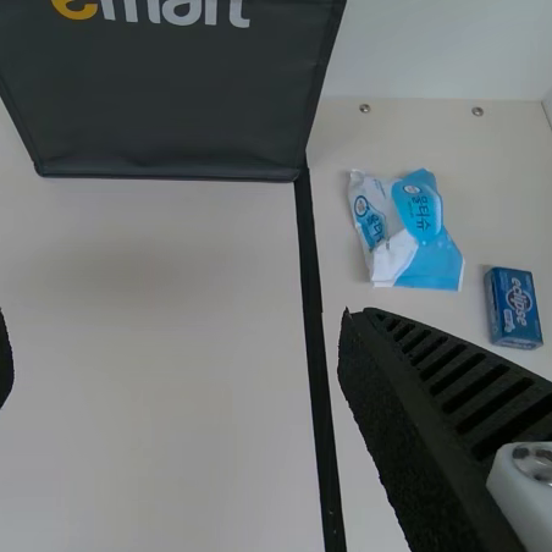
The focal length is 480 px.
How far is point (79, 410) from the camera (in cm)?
42.4
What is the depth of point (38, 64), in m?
0.404
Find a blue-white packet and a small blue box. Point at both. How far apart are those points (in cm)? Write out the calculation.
Blue-white packet: pixel (410, 250), depth ≈ 44.5 cm
Small blue box: pixel (514, 318), depth ≈ 45.1 cm
Gap across the image ≈ 12.0 cm
Depth gap = 45.1 - 44.5 = 0.6 cm
Total distance = sqrt(gap across the image^2 + depth gap^2) = sqrt(12.0^2 + 0.6^2) = 12.0 cm
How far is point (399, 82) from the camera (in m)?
0.581
